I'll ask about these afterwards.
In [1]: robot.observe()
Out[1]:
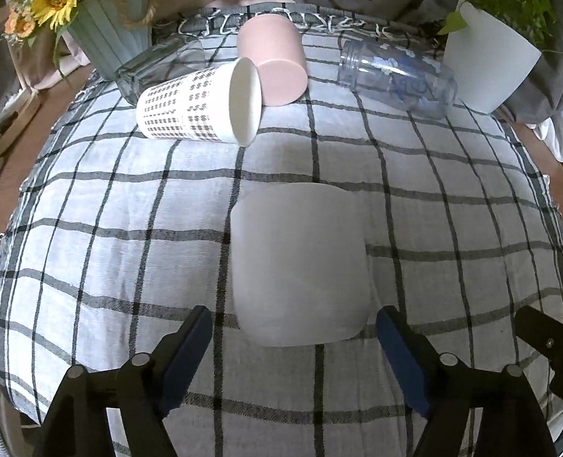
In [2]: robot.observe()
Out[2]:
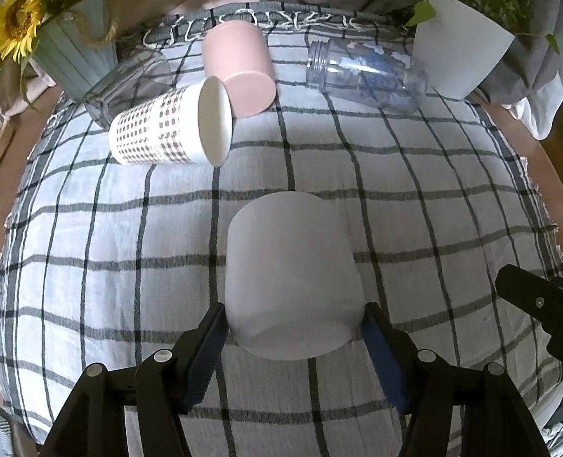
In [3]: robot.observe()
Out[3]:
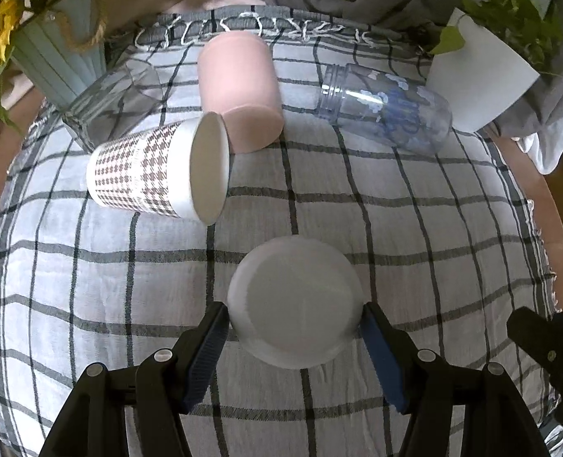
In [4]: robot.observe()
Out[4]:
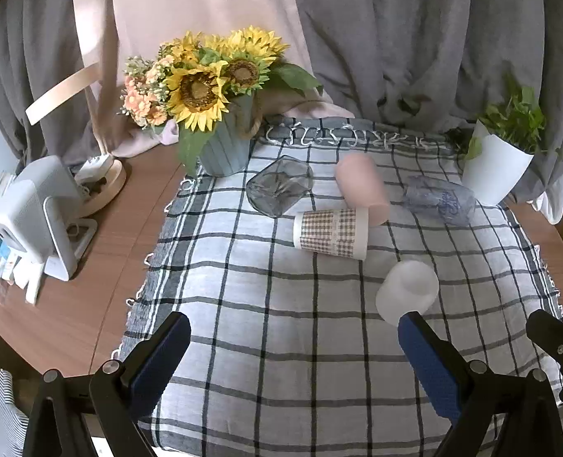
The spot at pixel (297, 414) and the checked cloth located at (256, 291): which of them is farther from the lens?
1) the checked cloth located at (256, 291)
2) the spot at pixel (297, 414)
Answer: 1) the checked cloth located at (256, 291)
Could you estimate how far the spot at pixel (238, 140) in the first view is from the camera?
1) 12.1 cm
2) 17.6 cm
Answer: 2) 17.6 cm
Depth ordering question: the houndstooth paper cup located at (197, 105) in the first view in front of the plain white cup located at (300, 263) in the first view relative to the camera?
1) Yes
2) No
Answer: 2) No
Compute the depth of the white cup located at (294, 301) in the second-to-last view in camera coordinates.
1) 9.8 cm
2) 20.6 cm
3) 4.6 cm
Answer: 1) 9.8 cm
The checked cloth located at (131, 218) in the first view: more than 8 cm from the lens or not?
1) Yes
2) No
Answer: 1) Yes
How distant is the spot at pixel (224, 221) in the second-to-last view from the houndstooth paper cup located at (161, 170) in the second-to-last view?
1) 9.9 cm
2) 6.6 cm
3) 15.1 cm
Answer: 2) 6.6 cm
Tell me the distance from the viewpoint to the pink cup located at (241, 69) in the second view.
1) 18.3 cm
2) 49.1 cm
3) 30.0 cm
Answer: 1) 18.3 cm
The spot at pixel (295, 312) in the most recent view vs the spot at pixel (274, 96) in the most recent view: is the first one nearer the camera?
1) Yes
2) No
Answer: 1) Yes
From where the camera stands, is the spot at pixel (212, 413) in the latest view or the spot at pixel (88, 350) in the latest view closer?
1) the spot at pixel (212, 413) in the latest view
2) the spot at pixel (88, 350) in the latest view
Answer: 1) the spot at pixel (212, 413) in the latest view
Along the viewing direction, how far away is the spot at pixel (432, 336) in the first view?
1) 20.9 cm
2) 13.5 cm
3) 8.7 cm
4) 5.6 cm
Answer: 2) 13.5 cm
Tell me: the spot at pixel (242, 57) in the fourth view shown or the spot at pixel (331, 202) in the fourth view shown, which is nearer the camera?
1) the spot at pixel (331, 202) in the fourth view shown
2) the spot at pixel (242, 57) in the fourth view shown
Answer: 2) the spot at pixel (242, 57) in the fourth view shown
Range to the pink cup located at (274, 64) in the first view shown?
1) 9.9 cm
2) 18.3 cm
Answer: 2) 18.3 cm
